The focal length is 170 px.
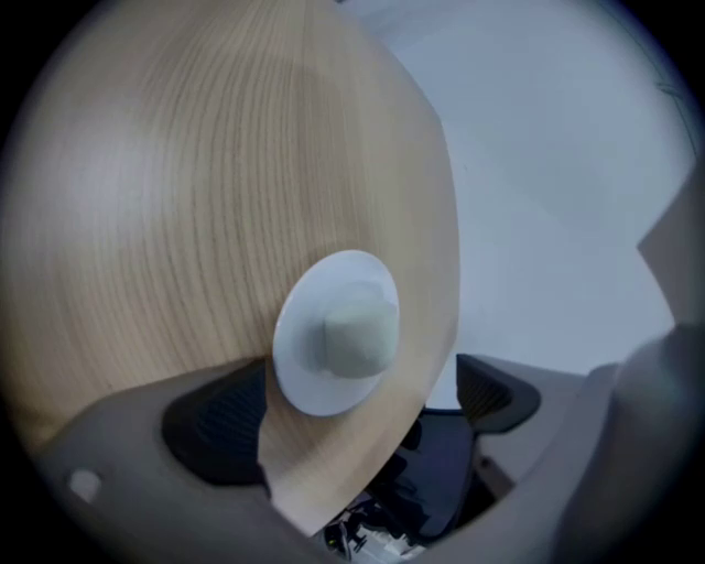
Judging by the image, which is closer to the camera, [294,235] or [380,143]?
[294,235]

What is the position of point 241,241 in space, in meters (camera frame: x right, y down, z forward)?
(-0.061, -0.021, 0.078)

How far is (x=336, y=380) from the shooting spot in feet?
0.41

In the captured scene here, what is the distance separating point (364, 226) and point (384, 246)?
0.04m

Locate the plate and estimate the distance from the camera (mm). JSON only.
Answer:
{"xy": [296, 370], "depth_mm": 99}

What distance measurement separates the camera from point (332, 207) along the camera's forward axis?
12.3 centimetres

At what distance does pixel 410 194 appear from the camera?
8.93 inches

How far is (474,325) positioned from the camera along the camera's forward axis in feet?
1.79

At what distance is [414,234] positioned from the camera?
0.787ft

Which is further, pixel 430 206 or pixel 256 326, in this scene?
pixel 430 206

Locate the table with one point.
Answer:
[165, 221]

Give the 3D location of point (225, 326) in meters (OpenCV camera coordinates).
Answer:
(-0.068, 0.024, 0.072)

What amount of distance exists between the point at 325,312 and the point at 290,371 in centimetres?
4.7

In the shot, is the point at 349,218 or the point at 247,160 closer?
the point at 247,160

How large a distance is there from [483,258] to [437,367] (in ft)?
1.28

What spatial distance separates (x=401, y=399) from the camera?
0.839ft

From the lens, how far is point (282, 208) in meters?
0.09

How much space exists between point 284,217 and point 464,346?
0.75 meters

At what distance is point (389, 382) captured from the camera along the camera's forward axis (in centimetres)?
21.2
